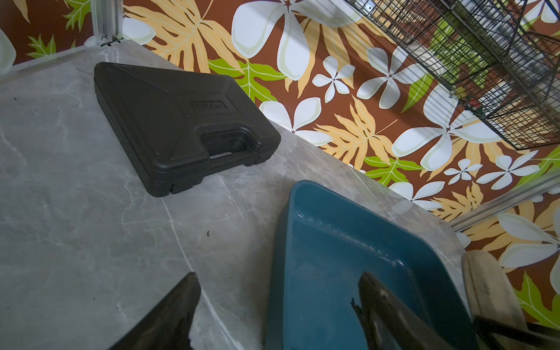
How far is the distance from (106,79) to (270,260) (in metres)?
0.31

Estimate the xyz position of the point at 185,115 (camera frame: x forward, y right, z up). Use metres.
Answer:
(0.276, -0.132, 0.076)

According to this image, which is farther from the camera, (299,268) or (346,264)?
(346,264)

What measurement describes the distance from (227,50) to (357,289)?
0.53 metres

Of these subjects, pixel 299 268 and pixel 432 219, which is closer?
pixel 299 268

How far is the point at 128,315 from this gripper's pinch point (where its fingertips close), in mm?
178

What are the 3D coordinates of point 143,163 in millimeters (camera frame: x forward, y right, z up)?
(223, -153, 10)

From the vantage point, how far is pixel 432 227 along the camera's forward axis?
63.7 centimetres

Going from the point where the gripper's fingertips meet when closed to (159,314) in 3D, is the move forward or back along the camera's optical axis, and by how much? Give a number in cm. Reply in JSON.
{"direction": "back", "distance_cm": 2.7}

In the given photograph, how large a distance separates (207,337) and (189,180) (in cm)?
16.5

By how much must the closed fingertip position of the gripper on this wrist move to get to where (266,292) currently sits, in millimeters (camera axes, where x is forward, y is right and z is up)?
(160, -17, -95)

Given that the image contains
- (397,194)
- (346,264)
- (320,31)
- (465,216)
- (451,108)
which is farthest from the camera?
(465,216)

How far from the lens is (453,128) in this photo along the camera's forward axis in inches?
20.90

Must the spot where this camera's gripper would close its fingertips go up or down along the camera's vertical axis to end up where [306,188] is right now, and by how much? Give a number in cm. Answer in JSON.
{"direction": "up", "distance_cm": 2.8}

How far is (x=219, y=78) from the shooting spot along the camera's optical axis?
38.5 centimetres

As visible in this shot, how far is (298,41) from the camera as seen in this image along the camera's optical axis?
43.2cm

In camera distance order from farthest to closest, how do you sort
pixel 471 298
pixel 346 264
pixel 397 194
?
pixel 397 194 > pixel 346 264 > pixel 471 298

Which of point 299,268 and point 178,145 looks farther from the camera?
point 299,268

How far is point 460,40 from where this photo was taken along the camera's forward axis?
39.8 centimetres

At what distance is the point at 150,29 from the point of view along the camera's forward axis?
1.444 ft

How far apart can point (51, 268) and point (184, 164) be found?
0.458 ft

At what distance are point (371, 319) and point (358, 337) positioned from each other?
259mm

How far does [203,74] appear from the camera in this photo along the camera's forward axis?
1.195 feet

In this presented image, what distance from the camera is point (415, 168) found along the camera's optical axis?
0.62 meters

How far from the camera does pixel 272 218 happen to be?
332 mm

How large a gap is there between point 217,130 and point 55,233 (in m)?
0.20

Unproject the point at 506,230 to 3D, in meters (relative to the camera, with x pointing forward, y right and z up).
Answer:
(0.644, 0.749, -0.178)
